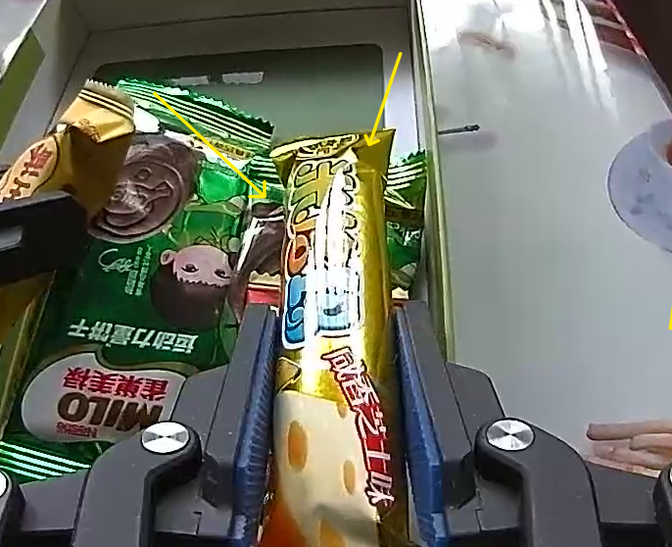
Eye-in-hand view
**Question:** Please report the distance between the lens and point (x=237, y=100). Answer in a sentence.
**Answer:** Measured from the camera, point (x=237, y=100) is 8.3 in away.

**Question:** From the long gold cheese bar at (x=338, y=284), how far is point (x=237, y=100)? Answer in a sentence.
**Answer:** A string stretched from the long gold cheese bar at (x=338, y=284) to point (x=237, y=100) would measure 4.8 in.

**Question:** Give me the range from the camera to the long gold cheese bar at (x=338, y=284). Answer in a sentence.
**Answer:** The long gold cheese bar at (x=338, y=284) is at a depth of 4.5 in.

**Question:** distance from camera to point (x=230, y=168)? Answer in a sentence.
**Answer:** Point (x=230, y=168) is at a depth of 7.0 in.

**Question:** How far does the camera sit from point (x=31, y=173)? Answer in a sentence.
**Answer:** Point (x=31, y=173) appears at a camera distance of 5.4 in.

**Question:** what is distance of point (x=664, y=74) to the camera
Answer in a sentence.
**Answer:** Point (x=664, y=74) has a depth from the camera of 16.9 in.

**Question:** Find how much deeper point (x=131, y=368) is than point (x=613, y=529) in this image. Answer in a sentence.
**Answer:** Compared with point (x=613, y=529), point (x=131, y=368) is farther from the lens by 2.9 in.

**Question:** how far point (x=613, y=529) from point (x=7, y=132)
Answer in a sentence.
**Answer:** Between point (x=613, y=529) and point (x=7, y=132), the distance is 8.3 in.

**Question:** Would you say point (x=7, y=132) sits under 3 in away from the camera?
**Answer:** no

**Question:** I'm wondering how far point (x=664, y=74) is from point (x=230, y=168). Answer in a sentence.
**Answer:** The direct distance between point (x=230, y=168) and point (x=664, y=74) works out to 16.5 in.

